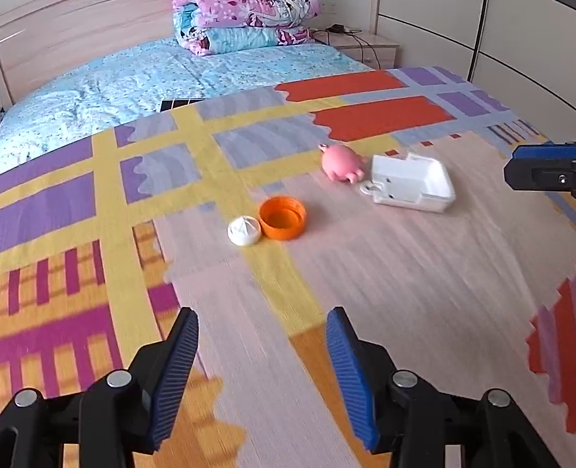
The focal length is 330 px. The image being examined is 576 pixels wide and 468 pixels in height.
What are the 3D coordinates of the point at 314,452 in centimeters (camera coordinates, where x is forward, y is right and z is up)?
(13.0, 1.4, -10.2)

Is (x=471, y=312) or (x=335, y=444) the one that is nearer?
(x=335, y=444)

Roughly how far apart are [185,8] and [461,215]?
161.4cm

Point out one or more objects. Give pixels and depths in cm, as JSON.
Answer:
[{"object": "white cap", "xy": [244, 232], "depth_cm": 20.4}, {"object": "white plastic tray-like holder", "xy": [412, 183], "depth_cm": 25.0}, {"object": "orange cap", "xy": [282, 219], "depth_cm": 22.1}, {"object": "patterned bedspread", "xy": [361, 276], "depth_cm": 19.7}]

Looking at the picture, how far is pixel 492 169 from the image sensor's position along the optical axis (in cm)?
28.6

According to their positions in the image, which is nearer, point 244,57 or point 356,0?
point 244,57

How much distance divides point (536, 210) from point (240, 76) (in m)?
1.07

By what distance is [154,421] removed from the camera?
0.214 ft

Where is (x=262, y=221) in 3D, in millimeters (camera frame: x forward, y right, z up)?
(207, -16, 8)

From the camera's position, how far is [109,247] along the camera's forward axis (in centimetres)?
20.0

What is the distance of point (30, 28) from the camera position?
100.7 centimetres

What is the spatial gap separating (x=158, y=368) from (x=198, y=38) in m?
1.54

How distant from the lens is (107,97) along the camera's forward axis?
1.01m

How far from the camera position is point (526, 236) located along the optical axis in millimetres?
229

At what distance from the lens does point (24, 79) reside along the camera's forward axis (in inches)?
45.89

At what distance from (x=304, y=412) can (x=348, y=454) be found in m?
0.03

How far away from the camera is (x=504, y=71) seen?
134.8cm

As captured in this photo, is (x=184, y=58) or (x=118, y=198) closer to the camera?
(x=118, y=198)
